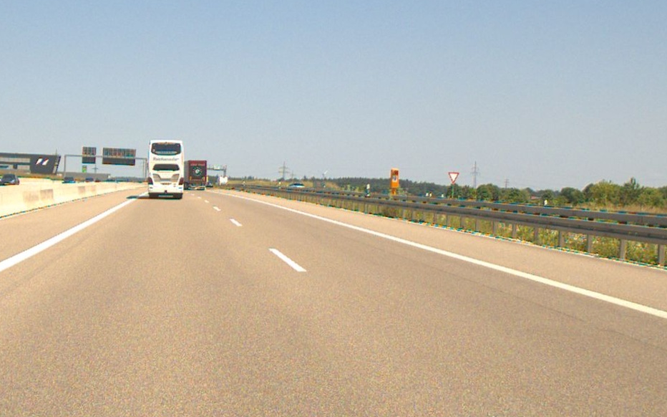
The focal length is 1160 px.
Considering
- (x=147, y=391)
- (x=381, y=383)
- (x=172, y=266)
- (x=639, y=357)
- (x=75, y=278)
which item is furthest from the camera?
(x=172, y=266)

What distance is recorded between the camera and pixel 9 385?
842 centimetres

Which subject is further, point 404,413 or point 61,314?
point 61,314

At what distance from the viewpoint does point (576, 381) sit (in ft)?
30.4

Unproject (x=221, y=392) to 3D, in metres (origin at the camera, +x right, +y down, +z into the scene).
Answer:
(-0.80, 1.26, 8.29)

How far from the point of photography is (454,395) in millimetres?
8515

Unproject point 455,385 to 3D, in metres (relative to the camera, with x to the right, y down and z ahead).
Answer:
(0.92, 1.29, 9.06)

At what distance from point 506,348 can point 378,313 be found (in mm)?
2901

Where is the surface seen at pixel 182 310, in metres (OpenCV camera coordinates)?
(-1.74, 1.13, 13.35)

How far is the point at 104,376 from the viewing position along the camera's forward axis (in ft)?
29.1

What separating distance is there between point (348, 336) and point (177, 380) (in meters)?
3.06

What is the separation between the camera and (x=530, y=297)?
626 inches

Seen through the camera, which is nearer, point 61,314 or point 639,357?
point 639,357

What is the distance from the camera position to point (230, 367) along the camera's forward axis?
31.0 feet

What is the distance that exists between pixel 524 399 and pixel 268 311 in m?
5.41

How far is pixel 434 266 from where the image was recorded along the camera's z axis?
21.2m

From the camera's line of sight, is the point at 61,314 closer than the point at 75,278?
Yes

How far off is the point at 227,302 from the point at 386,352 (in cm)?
438

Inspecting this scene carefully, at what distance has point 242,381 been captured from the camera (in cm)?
882

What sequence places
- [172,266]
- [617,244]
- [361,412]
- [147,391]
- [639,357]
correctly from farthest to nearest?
[617,244] → [172,266] → [639,357] → [147,391] → [361,412]

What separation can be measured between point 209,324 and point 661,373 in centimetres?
454

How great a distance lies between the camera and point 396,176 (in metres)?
54.7

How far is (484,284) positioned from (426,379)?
882 centimetres
